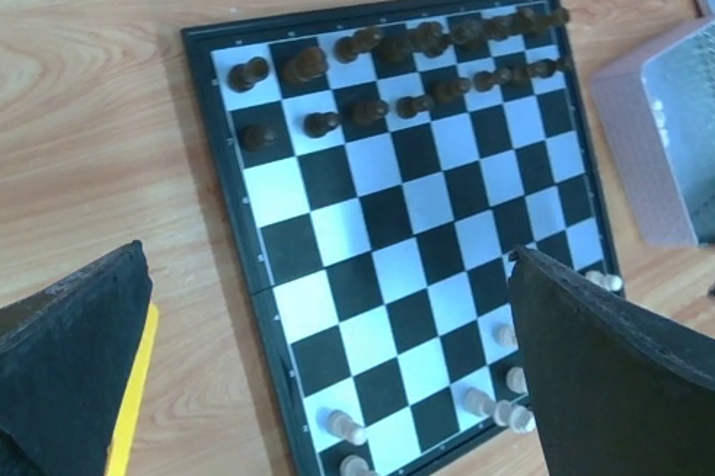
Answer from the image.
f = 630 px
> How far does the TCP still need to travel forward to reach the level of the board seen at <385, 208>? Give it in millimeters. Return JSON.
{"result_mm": 170}
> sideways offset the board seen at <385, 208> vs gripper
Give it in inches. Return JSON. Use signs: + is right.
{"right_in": 1.3}
